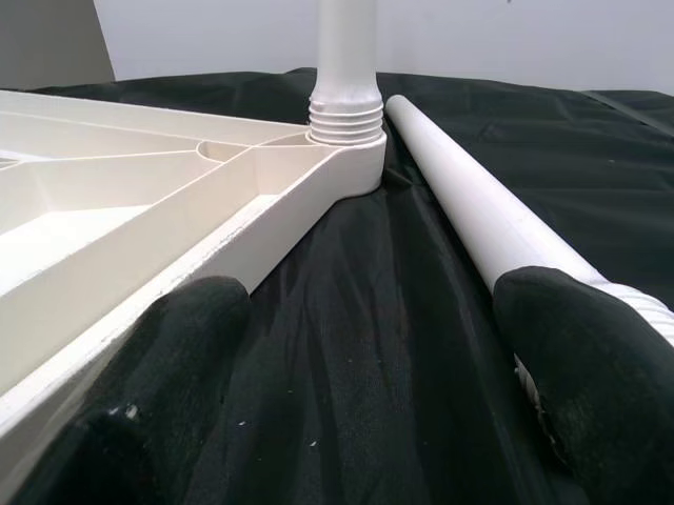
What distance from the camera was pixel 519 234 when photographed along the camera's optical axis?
0.521 ft

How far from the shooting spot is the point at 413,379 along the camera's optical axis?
130mm

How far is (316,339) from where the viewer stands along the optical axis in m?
0.147

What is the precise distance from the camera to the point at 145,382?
61mm

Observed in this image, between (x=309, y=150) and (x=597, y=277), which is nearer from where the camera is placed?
(x=597, y=277)

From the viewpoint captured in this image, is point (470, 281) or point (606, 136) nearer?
point (470, 281)

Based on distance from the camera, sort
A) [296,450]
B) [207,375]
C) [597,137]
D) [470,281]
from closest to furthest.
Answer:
[207,375], [296,450], [470,281], [597,137]

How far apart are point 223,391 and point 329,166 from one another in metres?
0.154

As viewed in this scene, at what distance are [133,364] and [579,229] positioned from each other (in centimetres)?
20.9

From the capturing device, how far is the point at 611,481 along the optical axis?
6.2 cm

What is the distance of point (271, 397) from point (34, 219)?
16.3cm

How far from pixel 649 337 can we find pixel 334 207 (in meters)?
0.176

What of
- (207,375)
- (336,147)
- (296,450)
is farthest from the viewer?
(336,147)

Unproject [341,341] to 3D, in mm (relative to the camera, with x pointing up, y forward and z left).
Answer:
(-32, 146, -2)

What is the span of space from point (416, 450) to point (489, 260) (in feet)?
0.251

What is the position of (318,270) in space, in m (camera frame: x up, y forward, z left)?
(-0.010, 0.181, 0.008)

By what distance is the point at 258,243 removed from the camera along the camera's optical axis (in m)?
0.165

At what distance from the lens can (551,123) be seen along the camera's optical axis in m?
0.364

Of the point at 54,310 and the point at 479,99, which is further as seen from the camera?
the point at 479,99

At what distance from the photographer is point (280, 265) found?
0.175 m

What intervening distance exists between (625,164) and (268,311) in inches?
10.41

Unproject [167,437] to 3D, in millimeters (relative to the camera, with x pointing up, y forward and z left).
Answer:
(-28, 62, 25)

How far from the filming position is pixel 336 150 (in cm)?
23.0
